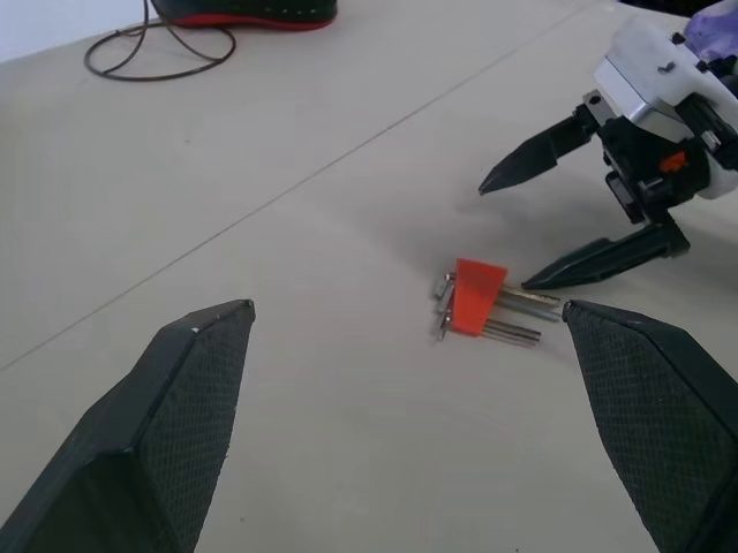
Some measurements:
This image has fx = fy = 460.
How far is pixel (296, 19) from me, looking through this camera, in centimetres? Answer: 52.1 centimetres
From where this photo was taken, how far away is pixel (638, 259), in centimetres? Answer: 23.7 centimetres
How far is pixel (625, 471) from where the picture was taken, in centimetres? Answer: 7.9 centimetres
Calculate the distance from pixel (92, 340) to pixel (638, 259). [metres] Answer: 0.300 metres
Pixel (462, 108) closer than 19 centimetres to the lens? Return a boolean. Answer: false
